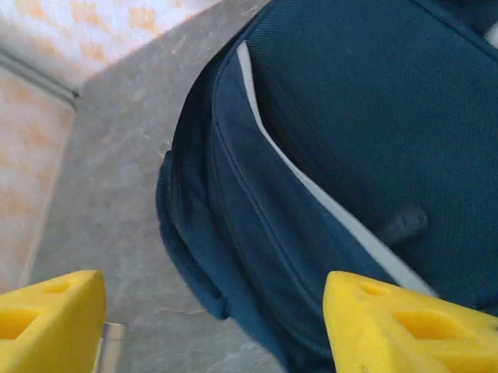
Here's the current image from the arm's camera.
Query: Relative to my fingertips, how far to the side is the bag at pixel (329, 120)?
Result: Around 72 millimetres to the right.
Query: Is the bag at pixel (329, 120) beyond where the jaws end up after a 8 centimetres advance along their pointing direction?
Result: yep
